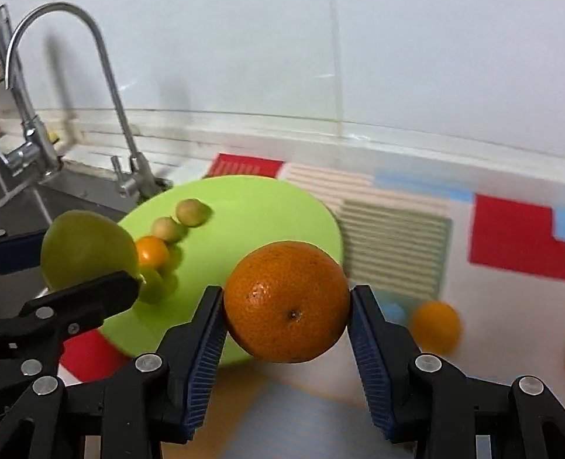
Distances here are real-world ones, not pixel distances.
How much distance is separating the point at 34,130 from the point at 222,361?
52.1 centimetres

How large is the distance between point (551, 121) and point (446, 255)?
165 millimetres

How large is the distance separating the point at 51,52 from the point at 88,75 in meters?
0.12

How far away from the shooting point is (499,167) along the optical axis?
0.986 ft

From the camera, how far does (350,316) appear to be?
0.370 feet

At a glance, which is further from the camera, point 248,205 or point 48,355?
point 248,205

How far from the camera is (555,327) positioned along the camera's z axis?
0.21m

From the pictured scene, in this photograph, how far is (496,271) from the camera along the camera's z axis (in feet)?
0.86

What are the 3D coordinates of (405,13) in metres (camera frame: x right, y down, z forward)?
(0.108, -0.186, 0.260)

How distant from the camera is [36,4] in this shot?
0.43 meters

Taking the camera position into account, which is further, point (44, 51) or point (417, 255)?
point (44, 51)

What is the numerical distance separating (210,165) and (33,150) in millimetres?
335

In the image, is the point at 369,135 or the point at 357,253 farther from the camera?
the point at 369,135

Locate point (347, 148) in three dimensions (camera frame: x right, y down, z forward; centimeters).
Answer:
(6.8, -8.4, 36.3)

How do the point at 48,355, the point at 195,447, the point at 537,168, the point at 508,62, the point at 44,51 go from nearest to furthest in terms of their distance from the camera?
the point at 48,355 → the point at 195,447 → the point at 508,62 → the point at 537,168 → the point at 44,51

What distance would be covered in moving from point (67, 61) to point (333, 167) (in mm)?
483

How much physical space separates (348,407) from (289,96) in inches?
12.00

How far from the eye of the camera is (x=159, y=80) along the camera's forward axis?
0.43m

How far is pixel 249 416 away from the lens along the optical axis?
205 mm

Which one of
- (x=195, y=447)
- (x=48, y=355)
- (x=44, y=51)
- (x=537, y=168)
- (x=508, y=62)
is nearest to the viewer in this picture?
(x=48, y=355)

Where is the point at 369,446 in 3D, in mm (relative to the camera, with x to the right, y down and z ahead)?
(50, 129, 181)

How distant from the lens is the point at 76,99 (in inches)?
21.12

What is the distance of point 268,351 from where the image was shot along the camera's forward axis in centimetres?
10.7
